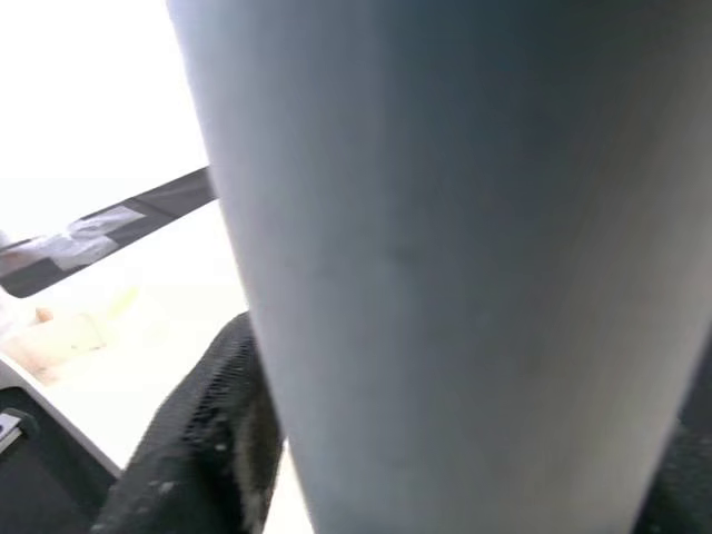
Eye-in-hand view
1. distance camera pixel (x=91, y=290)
~0.348 m
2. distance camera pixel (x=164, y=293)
~0.345 m
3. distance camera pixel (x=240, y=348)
~0.074 m
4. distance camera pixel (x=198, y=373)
~0.070 m
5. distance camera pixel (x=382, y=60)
~0.038 m
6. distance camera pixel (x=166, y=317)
~0.327 m
